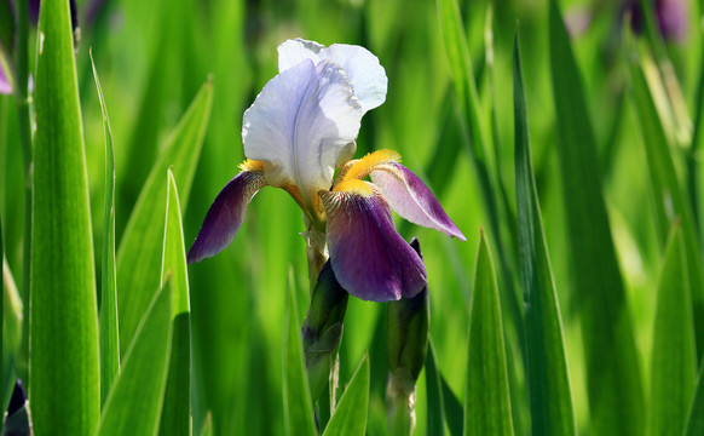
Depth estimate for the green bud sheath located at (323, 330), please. 16.0 in.
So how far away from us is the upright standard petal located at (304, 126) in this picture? 16.4 in.
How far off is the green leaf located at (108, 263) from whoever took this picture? 16.2 in.
